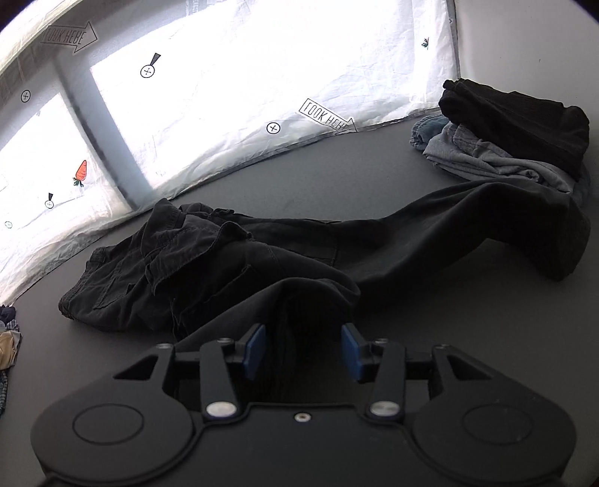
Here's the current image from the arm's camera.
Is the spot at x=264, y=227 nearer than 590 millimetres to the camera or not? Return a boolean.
true
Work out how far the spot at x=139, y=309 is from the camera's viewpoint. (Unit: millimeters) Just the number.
294
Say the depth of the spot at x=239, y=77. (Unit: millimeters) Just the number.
451
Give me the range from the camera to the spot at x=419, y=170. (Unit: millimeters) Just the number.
440
